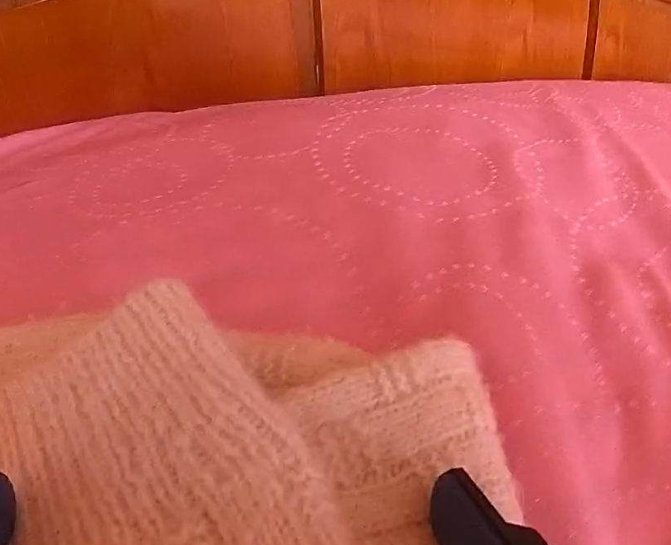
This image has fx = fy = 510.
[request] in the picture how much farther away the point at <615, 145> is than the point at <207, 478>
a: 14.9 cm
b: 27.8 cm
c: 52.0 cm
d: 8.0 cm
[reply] b
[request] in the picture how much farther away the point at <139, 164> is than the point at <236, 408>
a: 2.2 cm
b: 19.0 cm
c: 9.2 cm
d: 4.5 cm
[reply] b
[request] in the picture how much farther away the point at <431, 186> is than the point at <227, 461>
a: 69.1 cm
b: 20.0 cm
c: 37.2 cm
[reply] b
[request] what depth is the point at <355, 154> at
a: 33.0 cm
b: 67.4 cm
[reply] a
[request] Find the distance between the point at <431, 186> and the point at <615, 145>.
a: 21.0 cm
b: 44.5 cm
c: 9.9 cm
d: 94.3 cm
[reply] a
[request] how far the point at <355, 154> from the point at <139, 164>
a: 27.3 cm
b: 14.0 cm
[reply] b
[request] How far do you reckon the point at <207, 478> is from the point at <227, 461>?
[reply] 0.6 cm.
